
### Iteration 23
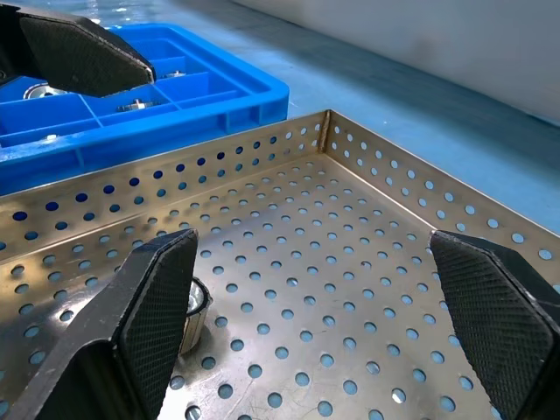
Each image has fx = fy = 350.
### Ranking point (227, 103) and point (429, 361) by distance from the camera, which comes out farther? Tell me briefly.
Point (227, 103).


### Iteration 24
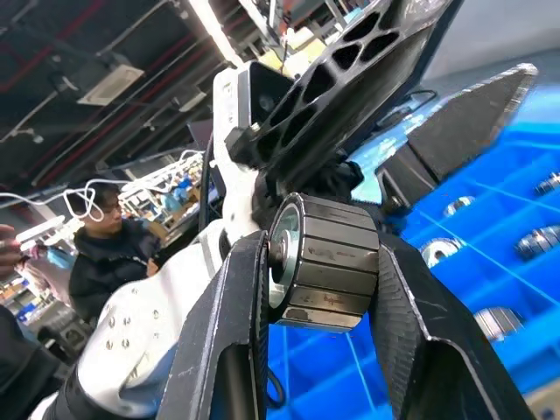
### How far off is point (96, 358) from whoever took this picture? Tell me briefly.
Roughly 187 mm.

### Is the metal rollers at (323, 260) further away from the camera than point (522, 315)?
no

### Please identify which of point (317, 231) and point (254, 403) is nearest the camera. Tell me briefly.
Point (254, 403) is in front.

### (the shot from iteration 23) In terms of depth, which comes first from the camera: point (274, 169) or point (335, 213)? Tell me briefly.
Point (335, 213) is nearer the lens.

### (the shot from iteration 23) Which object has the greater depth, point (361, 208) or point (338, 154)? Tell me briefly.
The more distant is point (338, 154).

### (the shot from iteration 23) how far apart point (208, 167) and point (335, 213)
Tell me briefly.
Somewhere around 92 mm.

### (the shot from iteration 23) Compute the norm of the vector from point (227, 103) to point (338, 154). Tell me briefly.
Looks like 103 mm.

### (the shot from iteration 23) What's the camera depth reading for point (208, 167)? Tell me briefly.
The depth is 236 mm.

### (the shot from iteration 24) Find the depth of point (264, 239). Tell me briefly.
90 mm.

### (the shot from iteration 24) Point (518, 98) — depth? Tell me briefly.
105 mm from the camera.

